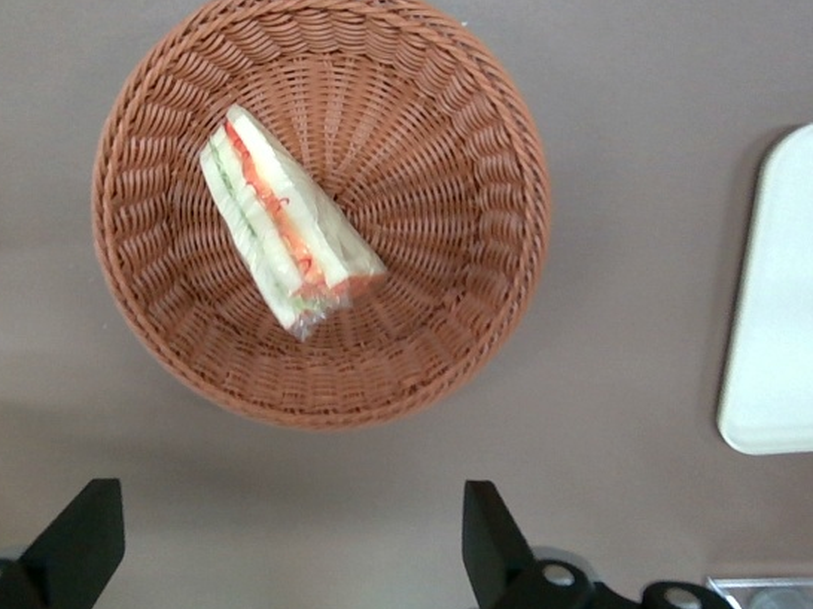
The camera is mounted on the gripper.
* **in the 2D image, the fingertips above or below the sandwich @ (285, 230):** Below.
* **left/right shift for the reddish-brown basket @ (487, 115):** Right: 10 cm.
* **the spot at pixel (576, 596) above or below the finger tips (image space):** Below.
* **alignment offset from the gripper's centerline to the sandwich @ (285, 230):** Left: 2 cm, up: 7 cm.
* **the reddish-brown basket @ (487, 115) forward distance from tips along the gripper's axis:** 21 cm.
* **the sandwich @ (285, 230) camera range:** 32 cm.
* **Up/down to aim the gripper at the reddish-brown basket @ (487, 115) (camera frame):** Up.
